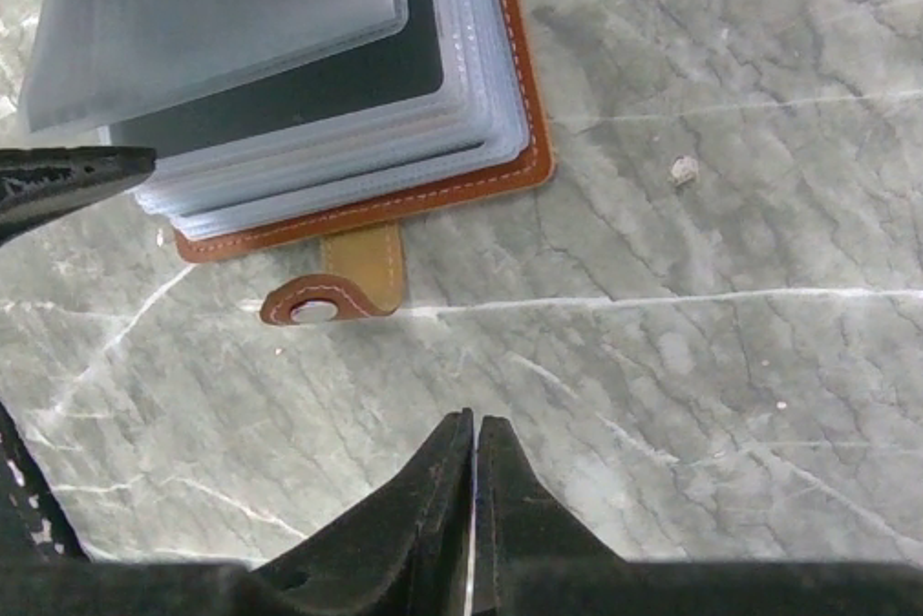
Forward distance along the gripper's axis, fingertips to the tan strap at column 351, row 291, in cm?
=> 3.8 cm.
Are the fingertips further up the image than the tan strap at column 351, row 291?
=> No.
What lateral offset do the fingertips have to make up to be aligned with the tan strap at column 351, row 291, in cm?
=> Left 2.8 cm.
